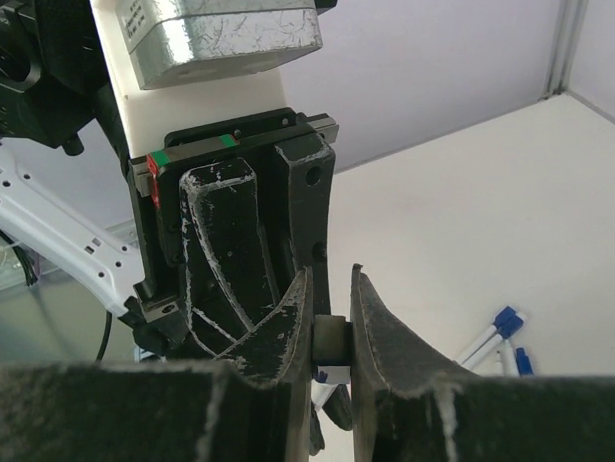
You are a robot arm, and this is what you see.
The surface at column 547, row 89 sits 84.2 centimeters from the camera.
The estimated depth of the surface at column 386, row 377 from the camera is 6.6 centimeters.
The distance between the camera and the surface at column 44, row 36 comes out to 18.5 centimeters.
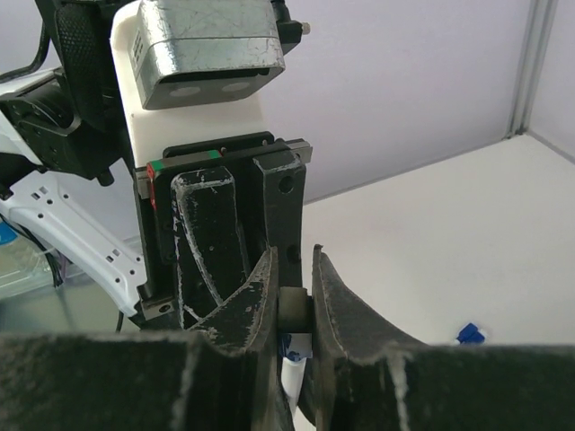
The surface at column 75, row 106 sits 21.2 centimeters from the camera.
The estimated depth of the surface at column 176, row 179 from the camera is 13.9 centimeters.
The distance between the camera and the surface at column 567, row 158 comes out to 68.6 centimeters.
